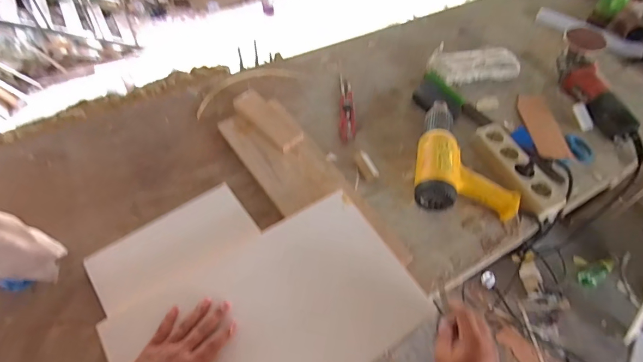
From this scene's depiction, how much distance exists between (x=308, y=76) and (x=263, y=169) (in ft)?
0.91

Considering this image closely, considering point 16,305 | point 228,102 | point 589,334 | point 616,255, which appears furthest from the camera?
point 616,255

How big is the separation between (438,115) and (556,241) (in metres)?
1.13

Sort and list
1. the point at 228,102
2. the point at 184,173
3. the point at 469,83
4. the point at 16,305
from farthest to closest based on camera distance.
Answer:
the point at 469,83 > the point at 228,102 > the point at 184,173 > the point at 16,305

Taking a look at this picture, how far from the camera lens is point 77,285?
55.1 cm

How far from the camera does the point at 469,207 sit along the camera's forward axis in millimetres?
669

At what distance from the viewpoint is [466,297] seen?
4.599ft

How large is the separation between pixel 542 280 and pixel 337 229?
114.0 cm

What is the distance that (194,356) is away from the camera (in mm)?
450

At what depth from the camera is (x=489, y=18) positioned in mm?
1013

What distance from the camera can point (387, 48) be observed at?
918mm

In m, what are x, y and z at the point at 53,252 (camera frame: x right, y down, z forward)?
(-0.374, 0.100, 0.511)

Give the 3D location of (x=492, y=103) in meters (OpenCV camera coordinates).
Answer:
(0.394, -0.179, 0.844)

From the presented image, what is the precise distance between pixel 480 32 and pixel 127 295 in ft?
3.34

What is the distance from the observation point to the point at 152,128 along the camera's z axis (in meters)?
0.70

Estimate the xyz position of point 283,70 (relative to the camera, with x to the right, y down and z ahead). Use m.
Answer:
(-0.085, -0.248, 0.825)

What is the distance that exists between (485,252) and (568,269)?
1151mm

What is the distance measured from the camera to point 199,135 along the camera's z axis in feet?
2.33

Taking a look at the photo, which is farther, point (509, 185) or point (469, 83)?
point (469, 83)

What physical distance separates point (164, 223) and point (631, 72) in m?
1.15

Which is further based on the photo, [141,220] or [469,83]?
[469,83]

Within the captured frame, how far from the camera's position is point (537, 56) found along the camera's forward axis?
37.24 inches
